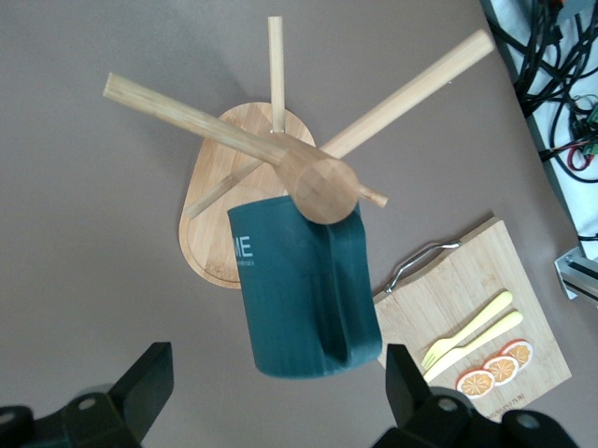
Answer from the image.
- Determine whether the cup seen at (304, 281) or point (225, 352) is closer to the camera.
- The cup seen at (304, 281).
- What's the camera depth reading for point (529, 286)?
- 509 mm.
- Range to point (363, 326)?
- 163 mm.
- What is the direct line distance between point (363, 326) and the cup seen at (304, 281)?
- 36 mm.
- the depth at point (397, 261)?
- 479 mm.
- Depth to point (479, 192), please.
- 468 mm.
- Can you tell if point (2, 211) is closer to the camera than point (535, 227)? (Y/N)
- Y.
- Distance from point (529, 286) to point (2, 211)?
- 660 mm.
